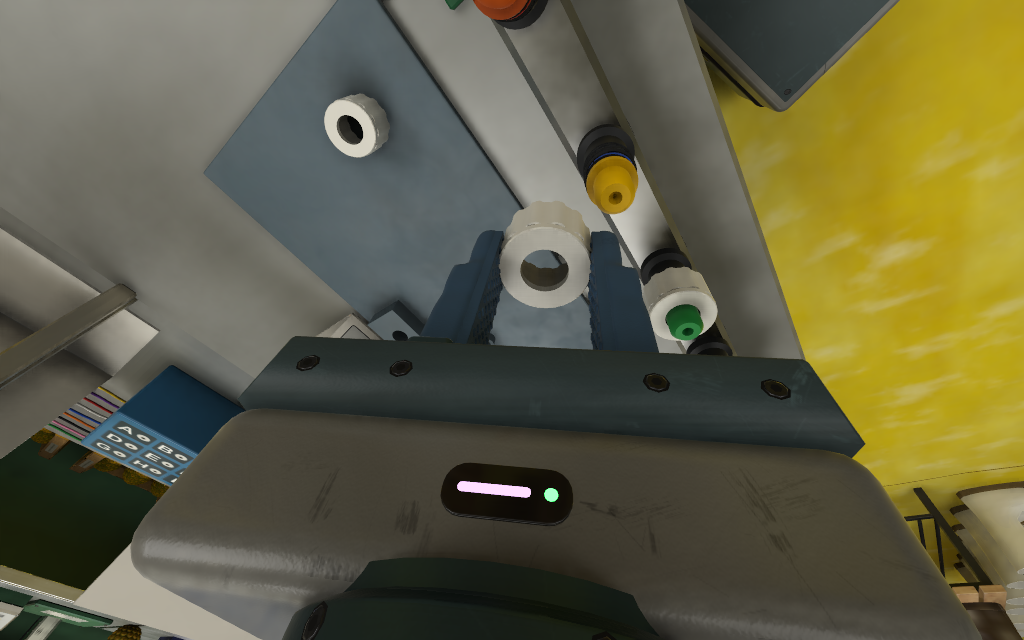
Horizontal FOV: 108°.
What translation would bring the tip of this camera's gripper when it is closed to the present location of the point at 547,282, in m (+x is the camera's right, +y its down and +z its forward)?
(0.001, 0.013, 0.003)

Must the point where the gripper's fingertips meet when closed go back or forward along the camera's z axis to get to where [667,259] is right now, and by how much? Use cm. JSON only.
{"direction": "forward", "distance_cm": 8.3}

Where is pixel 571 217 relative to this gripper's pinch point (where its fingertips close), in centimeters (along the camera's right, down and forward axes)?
(0.9, -1.1, -1.2)

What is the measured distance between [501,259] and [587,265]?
1.31 inches

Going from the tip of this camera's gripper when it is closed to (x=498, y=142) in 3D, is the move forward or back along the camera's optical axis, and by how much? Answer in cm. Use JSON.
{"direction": "forward", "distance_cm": 12.6}

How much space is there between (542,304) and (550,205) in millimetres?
41

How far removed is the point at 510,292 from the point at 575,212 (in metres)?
0.04

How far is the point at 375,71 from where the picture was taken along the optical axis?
260mm

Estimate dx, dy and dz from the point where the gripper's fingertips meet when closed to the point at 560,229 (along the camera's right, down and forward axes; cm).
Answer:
(0.3, -0.3, -2.6)

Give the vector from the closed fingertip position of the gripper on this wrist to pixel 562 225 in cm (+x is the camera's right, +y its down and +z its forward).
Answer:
(0.4, -0.5, -2.3)

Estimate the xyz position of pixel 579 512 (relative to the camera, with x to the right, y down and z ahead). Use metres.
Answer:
(0.009, 0.027, 0.051)

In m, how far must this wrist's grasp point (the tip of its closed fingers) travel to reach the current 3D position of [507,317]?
0.23

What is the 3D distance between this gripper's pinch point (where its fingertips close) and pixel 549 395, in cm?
10.2

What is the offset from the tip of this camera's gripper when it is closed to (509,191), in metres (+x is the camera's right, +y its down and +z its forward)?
(-0.017, -0.075, 0.142)

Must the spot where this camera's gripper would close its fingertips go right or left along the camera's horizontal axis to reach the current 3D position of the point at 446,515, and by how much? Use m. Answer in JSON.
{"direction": "left", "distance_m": 0.024}

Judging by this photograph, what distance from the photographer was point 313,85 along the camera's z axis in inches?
10.64

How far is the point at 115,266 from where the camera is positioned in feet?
1.38

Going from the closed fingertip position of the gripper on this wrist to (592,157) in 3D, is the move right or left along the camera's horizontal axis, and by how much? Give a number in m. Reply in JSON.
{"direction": "right", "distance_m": 0.025}

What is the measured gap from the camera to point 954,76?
0.85m

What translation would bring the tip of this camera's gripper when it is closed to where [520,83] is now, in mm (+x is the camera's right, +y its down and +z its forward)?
(-9, -137, 100)
